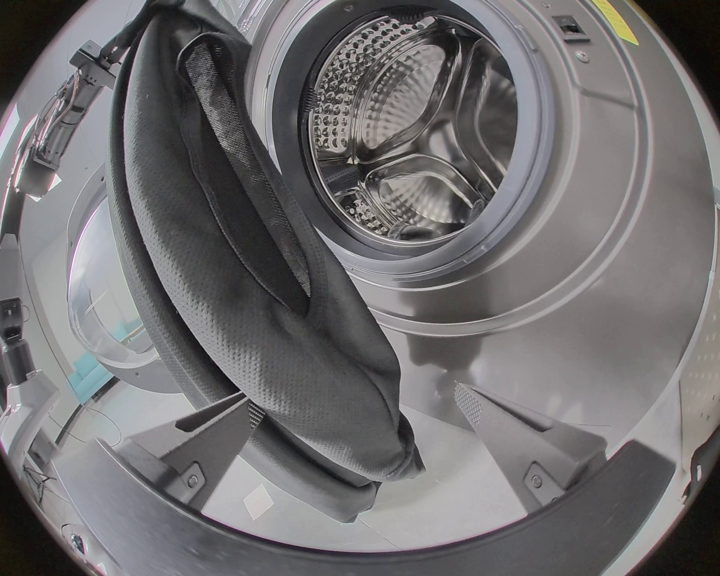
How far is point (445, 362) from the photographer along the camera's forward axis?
0.718ft

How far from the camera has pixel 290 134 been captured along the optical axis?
0.768 ft

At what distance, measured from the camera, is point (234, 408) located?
6.2 centimetres

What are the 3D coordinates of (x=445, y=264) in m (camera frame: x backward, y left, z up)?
(-0.164, -0.075, 0.020)

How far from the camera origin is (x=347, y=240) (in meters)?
0.28

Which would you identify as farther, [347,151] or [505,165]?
[347,151]

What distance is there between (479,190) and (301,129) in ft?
1.14

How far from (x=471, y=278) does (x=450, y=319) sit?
54 mm

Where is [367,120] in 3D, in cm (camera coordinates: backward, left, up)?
(-40.5, -1.7, 42.6)

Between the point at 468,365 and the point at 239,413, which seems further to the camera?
the point at 468,365

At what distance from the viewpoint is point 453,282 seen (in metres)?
0.17

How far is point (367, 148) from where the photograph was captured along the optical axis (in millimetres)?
449

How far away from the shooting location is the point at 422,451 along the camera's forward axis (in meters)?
0.27

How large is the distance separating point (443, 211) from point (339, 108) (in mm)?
354

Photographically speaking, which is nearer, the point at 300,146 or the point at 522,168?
the point at 522,168

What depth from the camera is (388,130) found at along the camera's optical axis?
38.8 cm

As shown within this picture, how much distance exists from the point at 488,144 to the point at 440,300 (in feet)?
1.08
